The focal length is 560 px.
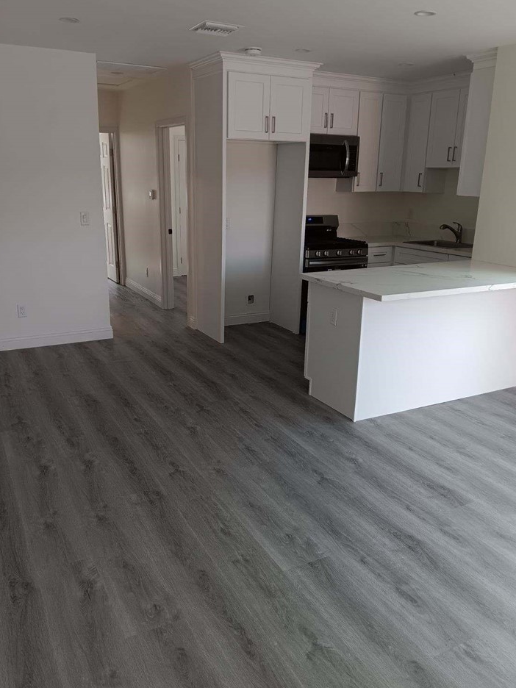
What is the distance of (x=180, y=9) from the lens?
348cm

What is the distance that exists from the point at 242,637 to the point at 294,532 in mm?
684

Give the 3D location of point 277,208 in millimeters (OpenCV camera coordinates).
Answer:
(211, -1474, 6130)

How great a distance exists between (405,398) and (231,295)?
2.72m

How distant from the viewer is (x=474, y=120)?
4.83m

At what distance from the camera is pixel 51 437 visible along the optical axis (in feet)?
11.8

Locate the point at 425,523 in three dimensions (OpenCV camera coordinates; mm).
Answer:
(832, 894, 2806)

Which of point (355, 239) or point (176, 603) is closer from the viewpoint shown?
point (176, 603)

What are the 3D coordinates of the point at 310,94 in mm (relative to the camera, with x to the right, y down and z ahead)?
(504, -2396, 5425)

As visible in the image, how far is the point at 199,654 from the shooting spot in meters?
2.01

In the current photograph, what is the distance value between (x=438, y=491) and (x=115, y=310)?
4.70 meters

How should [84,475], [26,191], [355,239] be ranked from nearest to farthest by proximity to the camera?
1. [84,475]
2. [26,191]
3. [355,239]

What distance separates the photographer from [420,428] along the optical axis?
12.6 feet

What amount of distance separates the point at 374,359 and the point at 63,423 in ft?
7.02

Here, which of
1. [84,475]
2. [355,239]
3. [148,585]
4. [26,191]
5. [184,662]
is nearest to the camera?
[184,662]

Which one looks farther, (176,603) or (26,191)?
(26,191)

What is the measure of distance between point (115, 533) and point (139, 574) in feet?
1.09

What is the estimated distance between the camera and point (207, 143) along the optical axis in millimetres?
5319

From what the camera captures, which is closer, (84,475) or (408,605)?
(408,605)

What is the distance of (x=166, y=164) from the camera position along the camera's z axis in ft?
20.7

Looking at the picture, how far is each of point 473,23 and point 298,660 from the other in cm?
385

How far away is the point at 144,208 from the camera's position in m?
6.90

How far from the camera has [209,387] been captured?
176 inches
